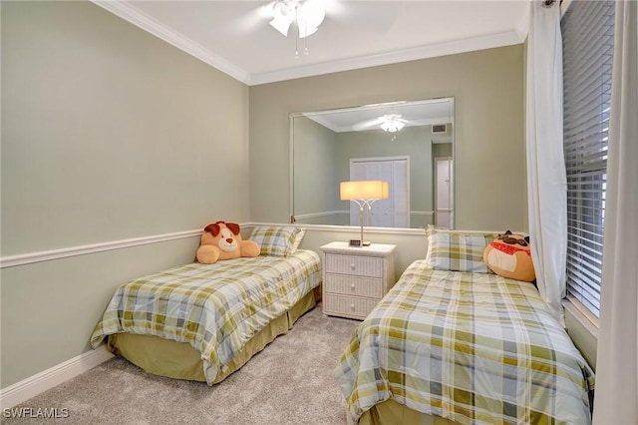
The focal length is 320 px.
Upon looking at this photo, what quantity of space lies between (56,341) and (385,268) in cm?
248

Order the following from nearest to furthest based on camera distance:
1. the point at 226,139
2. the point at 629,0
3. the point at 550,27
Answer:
1. the point at 629,0
2. the point at 550,27
3. the point at 226,139

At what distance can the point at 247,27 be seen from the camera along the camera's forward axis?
2.73m

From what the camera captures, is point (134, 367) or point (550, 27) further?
point (134, 367)

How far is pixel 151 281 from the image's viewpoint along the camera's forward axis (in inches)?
92.0

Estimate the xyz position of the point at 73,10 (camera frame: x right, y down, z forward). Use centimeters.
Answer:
(-164, -134, 214)

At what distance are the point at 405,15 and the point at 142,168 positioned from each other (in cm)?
245

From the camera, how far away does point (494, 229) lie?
2.98 meters

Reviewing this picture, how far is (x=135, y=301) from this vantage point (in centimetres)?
226

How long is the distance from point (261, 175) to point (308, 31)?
176cm

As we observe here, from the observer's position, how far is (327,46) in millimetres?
3080

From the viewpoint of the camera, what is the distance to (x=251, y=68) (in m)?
3.63

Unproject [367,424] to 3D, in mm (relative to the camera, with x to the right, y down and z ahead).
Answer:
(234, 1025, 1559)

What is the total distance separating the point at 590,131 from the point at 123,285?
123 inches

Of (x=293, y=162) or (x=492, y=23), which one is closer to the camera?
(x=492, y=23)

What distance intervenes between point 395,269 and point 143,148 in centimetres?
259

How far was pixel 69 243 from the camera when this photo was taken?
214 centimetres

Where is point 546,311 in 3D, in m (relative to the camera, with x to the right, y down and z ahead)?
(1.21, 0.53, 1.71)

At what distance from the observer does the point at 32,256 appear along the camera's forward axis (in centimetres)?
194

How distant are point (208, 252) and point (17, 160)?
148 cm

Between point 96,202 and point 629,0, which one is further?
point 96,202

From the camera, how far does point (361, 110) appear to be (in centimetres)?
343

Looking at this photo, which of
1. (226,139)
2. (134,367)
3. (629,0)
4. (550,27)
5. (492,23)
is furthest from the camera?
(226,139)
